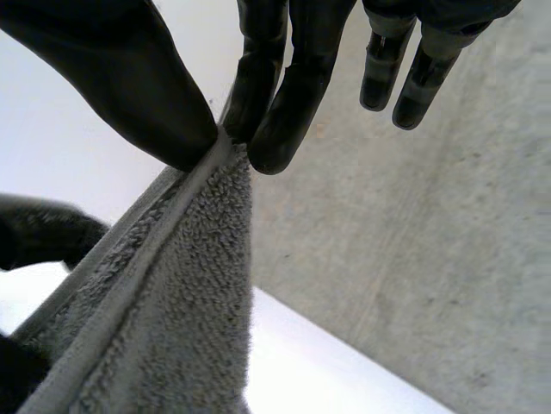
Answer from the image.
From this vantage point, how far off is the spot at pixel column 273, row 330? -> roughly 62.6 cm
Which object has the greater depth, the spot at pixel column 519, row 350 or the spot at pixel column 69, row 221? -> the spot at pixel column 519, row 350
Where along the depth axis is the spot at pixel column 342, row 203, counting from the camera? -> roughly 73.2 cm
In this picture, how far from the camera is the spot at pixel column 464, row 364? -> roughly 56.4 cm
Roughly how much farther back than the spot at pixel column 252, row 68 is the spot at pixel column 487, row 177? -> roughly 46.1 cm
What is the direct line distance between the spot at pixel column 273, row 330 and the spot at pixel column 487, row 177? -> roughly 47.0 cm
